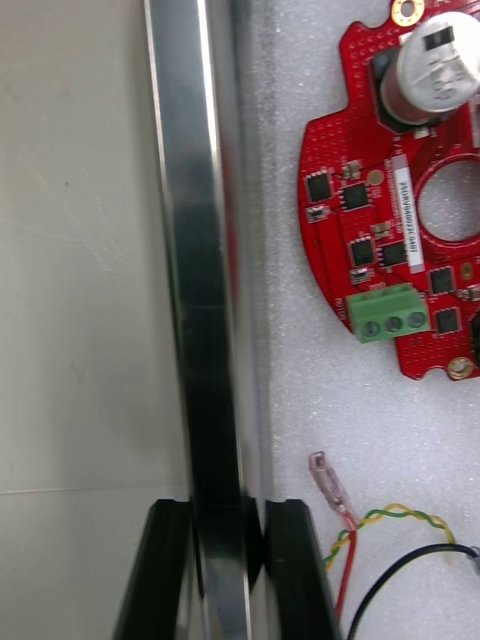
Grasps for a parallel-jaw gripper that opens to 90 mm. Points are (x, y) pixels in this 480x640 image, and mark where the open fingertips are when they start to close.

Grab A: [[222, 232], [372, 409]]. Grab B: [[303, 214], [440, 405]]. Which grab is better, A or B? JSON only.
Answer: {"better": "B", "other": "slips"}

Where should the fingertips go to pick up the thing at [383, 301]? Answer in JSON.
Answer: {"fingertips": [[370, 248], [391, 367]]}

